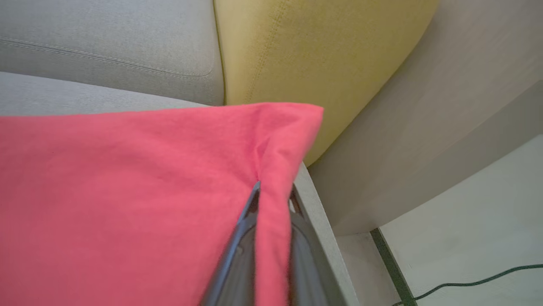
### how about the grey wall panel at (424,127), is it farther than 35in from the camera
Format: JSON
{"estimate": false}

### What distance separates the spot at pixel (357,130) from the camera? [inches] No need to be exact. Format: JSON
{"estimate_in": 21}

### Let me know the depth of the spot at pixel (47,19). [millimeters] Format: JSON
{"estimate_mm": 302}

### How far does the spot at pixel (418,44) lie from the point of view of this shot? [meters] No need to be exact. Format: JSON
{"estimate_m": 0.41}

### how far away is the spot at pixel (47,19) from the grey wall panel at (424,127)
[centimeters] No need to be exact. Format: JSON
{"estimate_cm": 69}

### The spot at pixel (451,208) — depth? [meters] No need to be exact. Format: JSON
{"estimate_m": 0.59}

